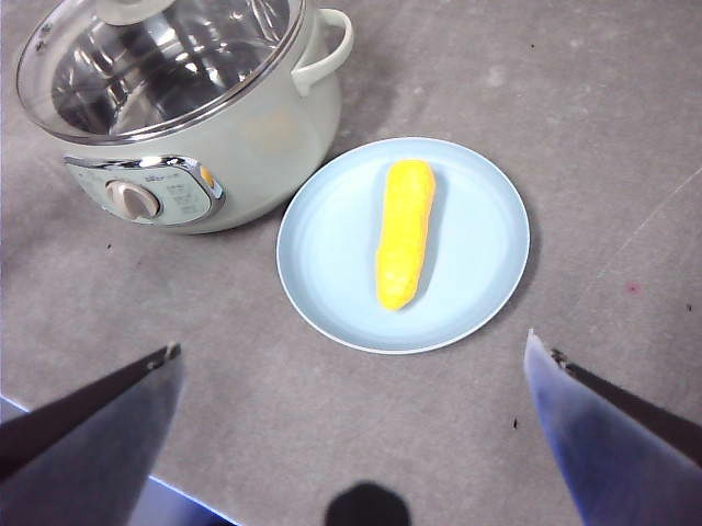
How much is the width of the corn?
[a] 3.6 centimetres
[b] 1.7 centimetres
[a]
Tell me the distance between the camera and the corn.
[a] 37.5 centimetres
[b] 65.4 centimetres
[c] 198.5 centimetres
[d] 113.9 centimetres
[a]
Say how far the plate at column 483, row 237 is from the corn at column 404, row 232.
[a] 30.9 centimetres
[b] 14.6 centimetres
[c] 6.9 centimetres
[c]
So how far away from us is the steamer in this picture?
[a] 34.8 centimetres
[b] 20.6 centimetres
[c] 12.2 centimetres
[a]
